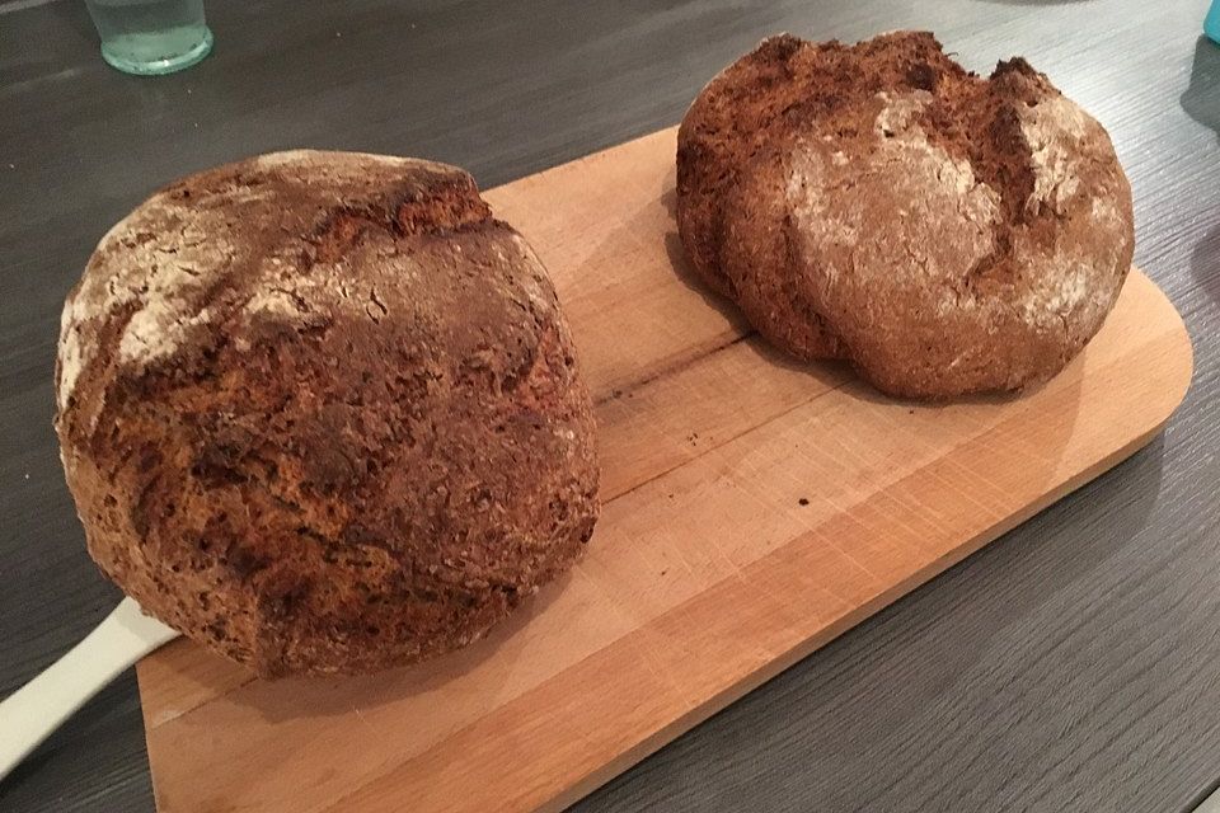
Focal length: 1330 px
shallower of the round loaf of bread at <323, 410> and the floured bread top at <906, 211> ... the round loaf of bread
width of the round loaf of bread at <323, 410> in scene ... 7.5 inches
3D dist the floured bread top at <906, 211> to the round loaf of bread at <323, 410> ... 9.9 inches
